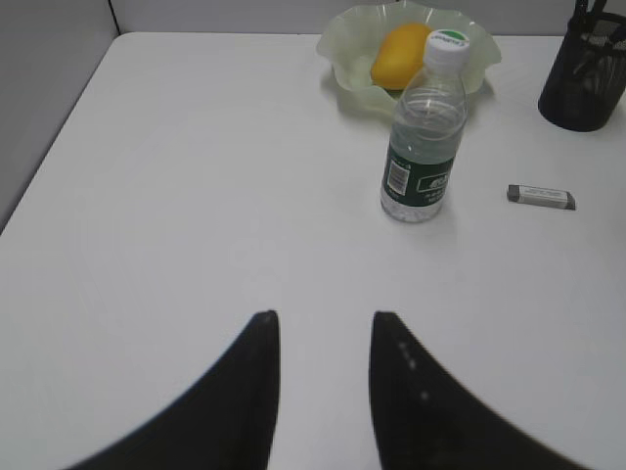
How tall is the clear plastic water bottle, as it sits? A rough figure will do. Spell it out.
seventeen centimetres

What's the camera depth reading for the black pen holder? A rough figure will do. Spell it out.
fifty centimetres

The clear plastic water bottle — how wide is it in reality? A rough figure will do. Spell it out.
six centimetres

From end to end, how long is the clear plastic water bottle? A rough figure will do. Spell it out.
seventeen centimetres

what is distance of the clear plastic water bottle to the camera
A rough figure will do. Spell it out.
thirty-seven centimetres

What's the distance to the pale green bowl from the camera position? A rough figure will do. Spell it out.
sixty-two centimetres

